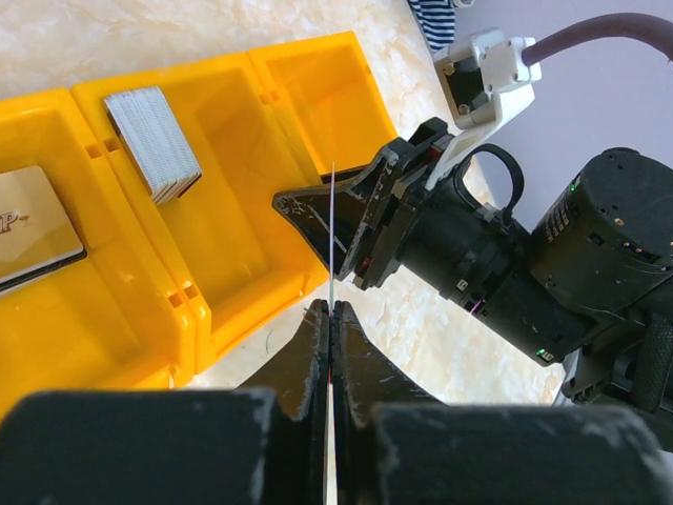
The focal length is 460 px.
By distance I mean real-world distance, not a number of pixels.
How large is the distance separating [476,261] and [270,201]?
16.0 cm

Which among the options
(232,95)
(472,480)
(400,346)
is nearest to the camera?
(472,480)

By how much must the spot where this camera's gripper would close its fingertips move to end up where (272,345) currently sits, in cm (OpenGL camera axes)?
(-5.1, -5.7, -22.3)

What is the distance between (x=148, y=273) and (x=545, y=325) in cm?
21.0

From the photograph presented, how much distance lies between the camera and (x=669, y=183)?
0.188 metres

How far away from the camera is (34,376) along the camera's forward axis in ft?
0.852

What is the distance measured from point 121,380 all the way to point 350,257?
15.4 centimetres

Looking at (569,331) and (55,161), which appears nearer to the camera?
(569,331)

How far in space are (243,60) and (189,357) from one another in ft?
0.642

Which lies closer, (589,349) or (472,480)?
(472,480)

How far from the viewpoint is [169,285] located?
9.61 inches

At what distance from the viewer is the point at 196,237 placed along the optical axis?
0.341 meters

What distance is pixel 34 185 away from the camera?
0.255m

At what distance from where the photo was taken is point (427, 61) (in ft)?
1.954

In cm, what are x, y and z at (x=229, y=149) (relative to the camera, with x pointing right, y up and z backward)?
(-8.1, 7.7, -34.2)

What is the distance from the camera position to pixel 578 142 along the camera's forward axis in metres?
0.617

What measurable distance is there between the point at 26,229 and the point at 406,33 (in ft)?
1.621

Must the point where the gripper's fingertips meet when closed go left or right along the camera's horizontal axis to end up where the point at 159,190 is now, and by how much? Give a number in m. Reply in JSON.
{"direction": "left", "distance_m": 0.096}

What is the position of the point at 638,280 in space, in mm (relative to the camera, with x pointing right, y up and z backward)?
(126, -12, -188)

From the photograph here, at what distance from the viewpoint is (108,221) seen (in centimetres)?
24.0

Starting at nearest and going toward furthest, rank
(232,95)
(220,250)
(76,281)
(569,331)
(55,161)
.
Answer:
(569,331) → (55,161) → (76,281) → (232,95) → (220,250)

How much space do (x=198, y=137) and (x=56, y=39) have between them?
109 mm

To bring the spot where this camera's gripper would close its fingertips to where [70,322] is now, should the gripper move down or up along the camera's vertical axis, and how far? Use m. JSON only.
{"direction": "down", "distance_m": 0.024}

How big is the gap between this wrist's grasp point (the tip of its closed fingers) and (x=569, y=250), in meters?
0.115

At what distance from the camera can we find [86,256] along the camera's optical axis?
28.2cm

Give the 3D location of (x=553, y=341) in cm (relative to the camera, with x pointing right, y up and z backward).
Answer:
(11.4, -4.7, -23.8)

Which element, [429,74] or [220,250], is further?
[429,74]
